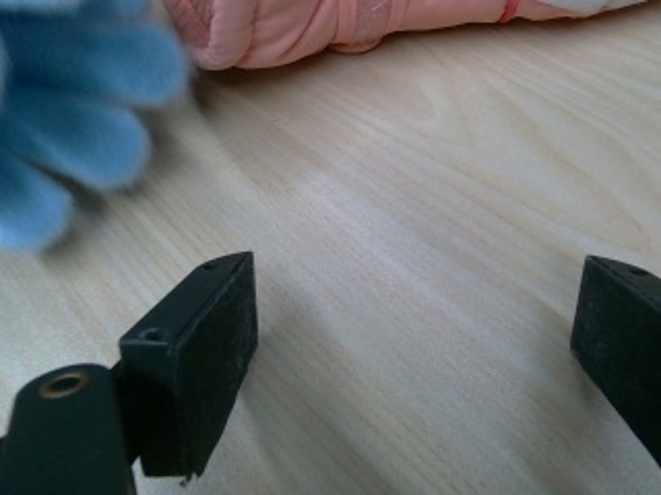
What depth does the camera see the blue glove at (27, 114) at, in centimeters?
11.3
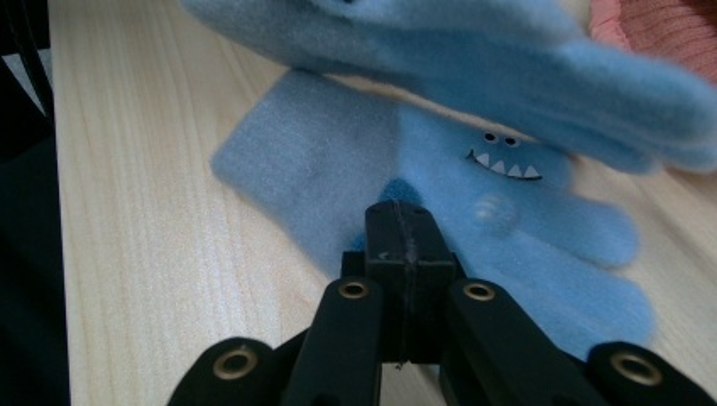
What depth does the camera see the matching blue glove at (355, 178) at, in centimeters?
11.7
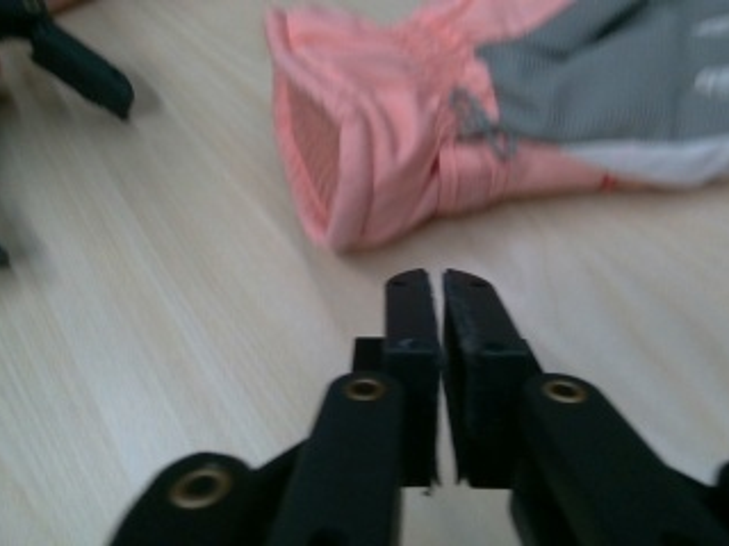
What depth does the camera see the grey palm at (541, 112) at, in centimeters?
15.1
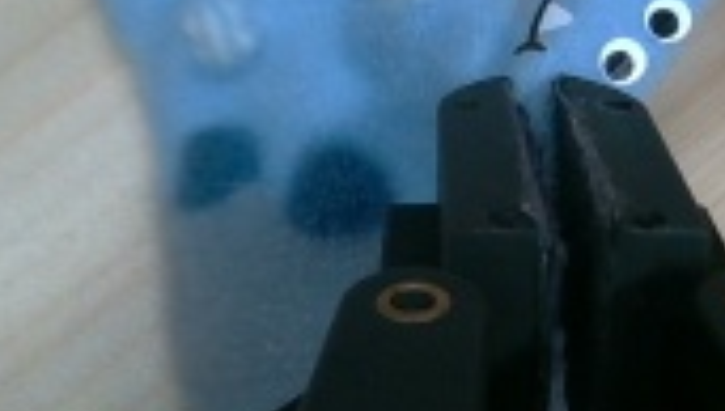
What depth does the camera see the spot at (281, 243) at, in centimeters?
12.0
